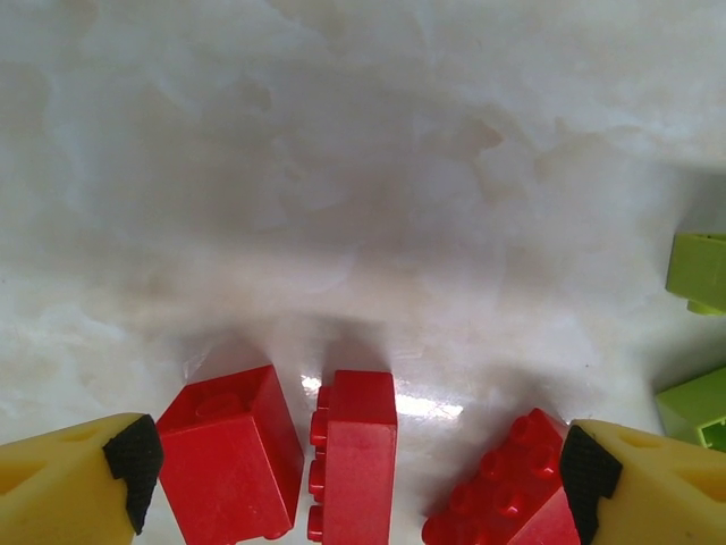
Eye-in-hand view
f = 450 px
Operator: An instruction says 'move ___ from the lime green brick seen at (x=697, y=271) to reach the red lego seen at (x=354, y=428)' in the camera's view. Which word would make it wrong, left or right?
Robot: Right
Operator: Which direction, right or left, would the red lego seen at (x=354, y=428) need to go to end up on the other side of the lime green brick seen at (x=697, y=271) as seen by the camera?
Robot: Right
Operator: Measuring distance in pixels from the image's bottom edge, which of the red lego seen at (x=354, y=428) or the lime green brick seen at (x=697, y=271) is farther?
Robot: The lime green brick
